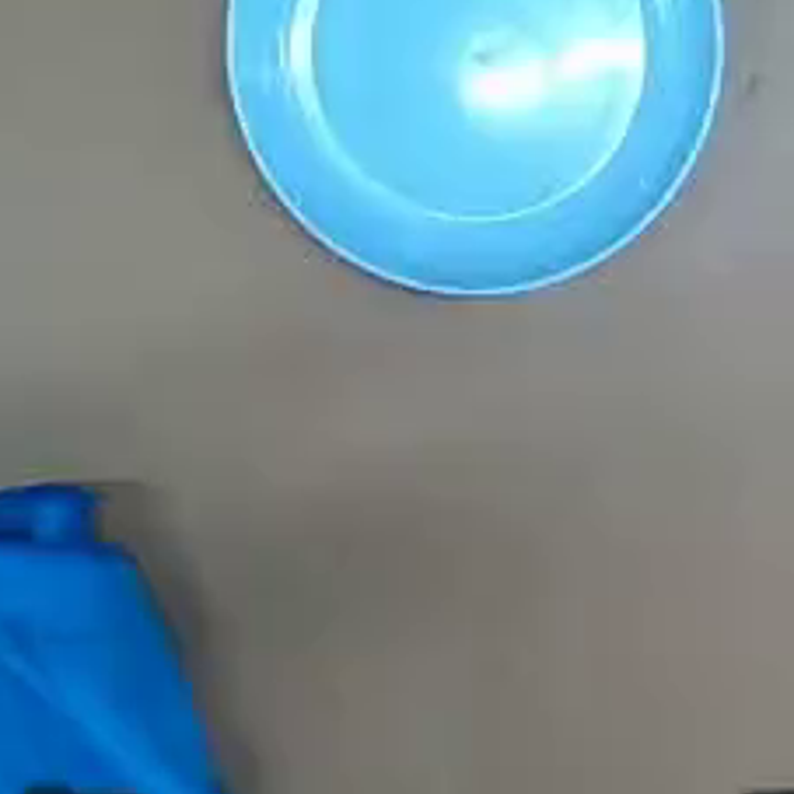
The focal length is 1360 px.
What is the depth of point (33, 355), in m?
0.581
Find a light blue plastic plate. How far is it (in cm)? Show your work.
Position in the image: (477, 8)
Edge pixels: (229, 41), (722, 41)
Apparent size = 722 - 229 = 493 px
True size ≈ 19.8 cm
Depth = focal length * true size / apparent size = 1360 * 19.8 / 493 = 54.6 cm
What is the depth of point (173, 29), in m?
0.561
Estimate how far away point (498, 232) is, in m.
0.563
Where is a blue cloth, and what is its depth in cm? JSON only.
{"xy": [26, 652], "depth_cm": 56.5}
